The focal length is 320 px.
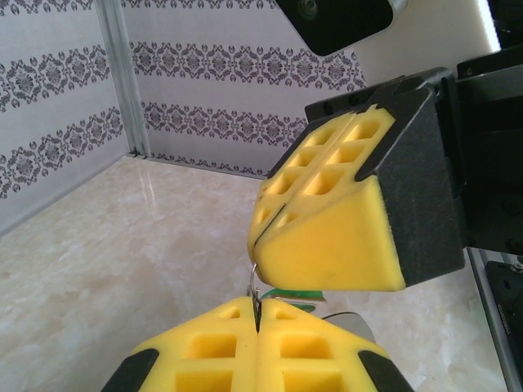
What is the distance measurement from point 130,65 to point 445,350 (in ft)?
2.55

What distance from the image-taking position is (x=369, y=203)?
8.0cm

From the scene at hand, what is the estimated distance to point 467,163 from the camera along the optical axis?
0.365 feet

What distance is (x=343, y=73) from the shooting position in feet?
1.93

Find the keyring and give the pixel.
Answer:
(251, 277)

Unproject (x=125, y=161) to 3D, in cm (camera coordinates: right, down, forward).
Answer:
(-30.1, -8.6, 73.8)

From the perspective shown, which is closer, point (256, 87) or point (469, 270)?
point (469, 270)

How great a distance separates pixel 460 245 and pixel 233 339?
0.08 m

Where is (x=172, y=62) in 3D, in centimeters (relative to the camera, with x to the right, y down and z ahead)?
(-18.0, -29.5, 69.2)

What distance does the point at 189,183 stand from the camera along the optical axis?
65.2 centimetres

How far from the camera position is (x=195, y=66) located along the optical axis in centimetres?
68.0

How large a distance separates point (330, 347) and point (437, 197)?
56 millimetres

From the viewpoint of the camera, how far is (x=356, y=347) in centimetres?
6.5

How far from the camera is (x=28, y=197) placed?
0.59 meters

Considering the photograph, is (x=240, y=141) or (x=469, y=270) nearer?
(x=469, y=270)

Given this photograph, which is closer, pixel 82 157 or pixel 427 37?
pixel 427 37

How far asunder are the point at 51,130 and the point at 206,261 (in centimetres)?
41.4

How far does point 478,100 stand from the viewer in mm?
106
